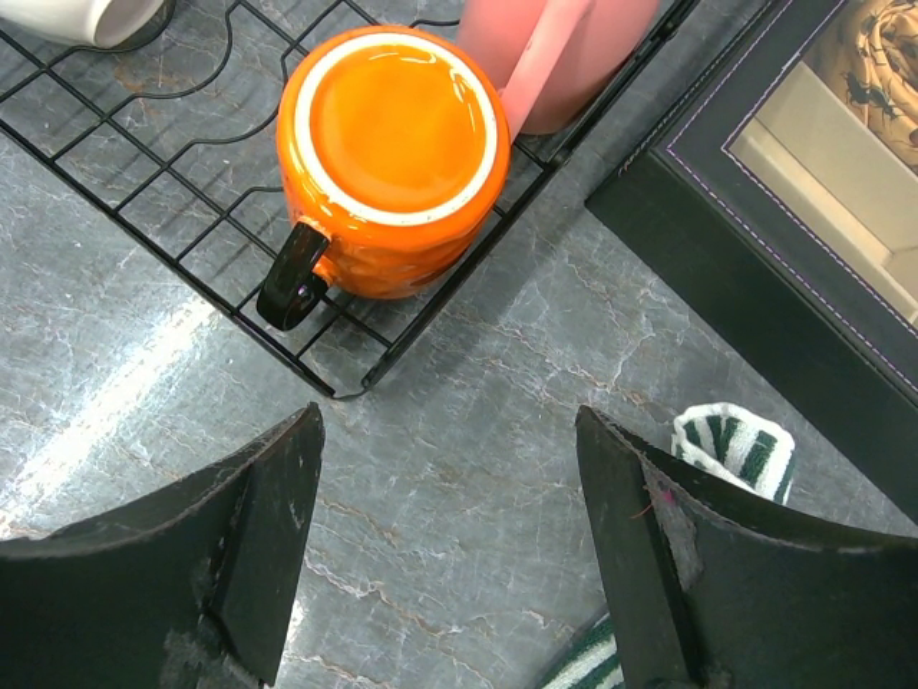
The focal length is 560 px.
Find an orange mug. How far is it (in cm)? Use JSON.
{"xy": [393, 132], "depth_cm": 19.6}
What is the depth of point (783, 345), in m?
0.291
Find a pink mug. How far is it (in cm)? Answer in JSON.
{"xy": [550, 53], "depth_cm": 21.3}
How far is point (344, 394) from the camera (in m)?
0.288
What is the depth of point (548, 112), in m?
0.261
